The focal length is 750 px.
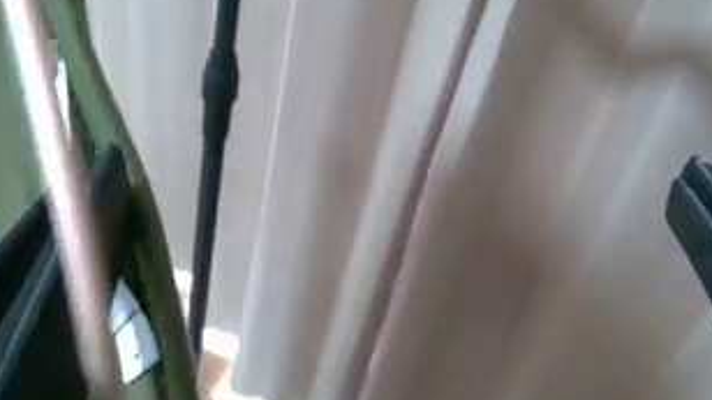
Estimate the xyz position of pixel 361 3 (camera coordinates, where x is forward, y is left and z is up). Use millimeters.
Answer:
(818, -8, 212)

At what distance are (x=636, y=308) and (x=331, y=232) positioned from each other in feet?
1.614

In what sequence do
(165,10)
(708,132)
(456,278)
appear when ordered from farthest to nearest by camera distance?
(165,10) → (456,278) → (708,132)

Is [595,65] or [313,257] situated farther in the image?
[313,257]

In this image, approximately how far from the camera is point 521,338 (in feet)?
2.587

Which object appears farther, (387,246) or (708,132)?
(387,246)

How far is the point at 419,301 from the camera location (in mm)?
869

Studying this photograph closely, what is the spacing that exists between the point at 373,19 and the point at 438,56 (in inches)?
6.10

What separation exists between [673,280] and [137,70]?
0.944 m

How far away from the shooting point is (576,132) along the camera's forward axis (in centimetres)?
68.4

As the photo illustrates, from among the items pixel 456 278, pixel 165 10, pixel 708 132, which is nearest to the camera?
pixel 708 132

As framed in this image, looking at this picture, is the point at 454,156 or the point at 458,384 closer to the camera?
the point at 454,156

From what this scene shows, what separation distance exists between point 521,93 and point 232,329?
90.7 centimetres

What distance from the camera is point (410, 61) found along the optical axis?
2.510 feet

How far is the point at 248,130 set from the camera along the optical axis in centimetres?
108.9

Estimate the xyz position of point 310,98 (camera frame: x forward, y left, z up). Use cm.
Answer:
(92.5, 5.3, 12.3)

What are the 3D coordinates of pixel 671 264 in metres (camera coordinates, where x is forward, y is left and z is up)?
(0.620, -0.263, -0.055)

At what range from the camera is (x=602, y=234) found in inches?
25.41

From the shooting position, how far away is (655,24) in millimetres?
575

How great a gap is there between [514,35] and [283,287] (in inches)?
26.19

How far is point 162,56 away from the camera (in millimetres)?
1172

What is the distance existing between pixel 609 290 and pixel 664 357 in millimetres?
80

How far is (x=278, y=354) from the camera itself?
1299 millimetres
